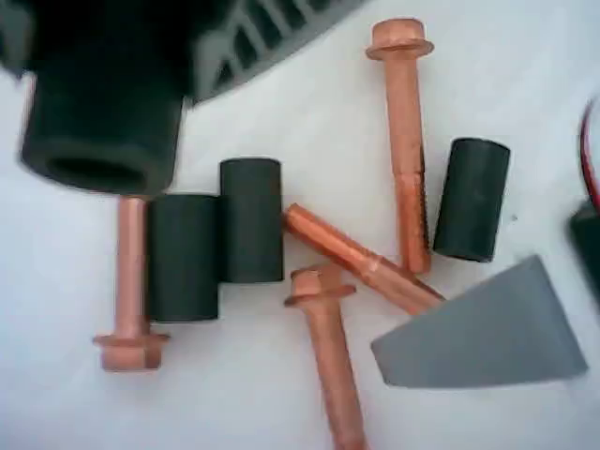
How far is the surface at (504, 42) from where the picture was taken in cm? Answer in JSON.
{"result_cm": 26.8}

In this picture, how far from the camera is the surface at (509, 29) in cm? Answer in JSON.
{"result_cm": 26.8}

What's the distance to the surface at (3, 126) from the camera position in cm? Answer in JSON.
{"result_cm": 26.5}

